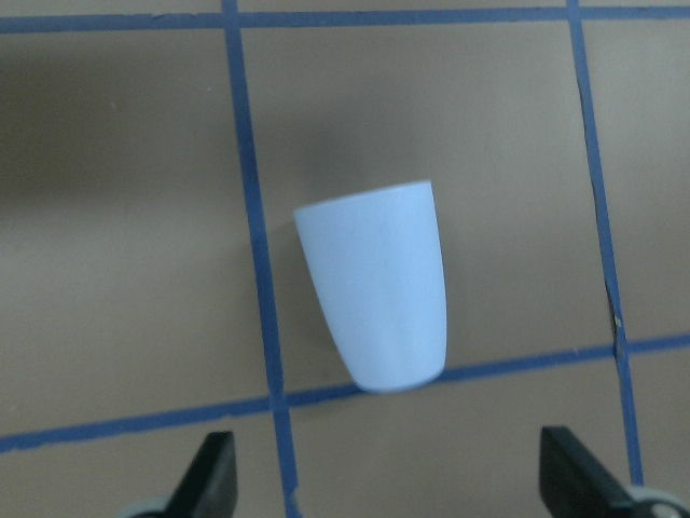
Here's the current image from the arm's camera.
Query: From this vantage point, how far off is the spot at pixel column 519, row 45, in cm?
Result: 33.7 cm
Query: Report the depth value at the spot at pixel column 533, row 393. Measure in cm.
Result: 33.2 cm
Query: What's the range from the camera to the spot at pixel column 333, row 118, in cm?
Result: 31.4 cm
Query: Now find how far the spot at pixel column 663, row 246 is from the spot at pixel column 307, row 304. Measure in cm.
Result: 25.7 cm
Query: Can you tell how far the spot at pixel column 663, row 246 is from the camera, in cm?
Result: 35.4 cm
Query: Give the depth of the spot at pixel column 609, row 148 relative to the camera. Measure in cm.
Result: 35.0 cm
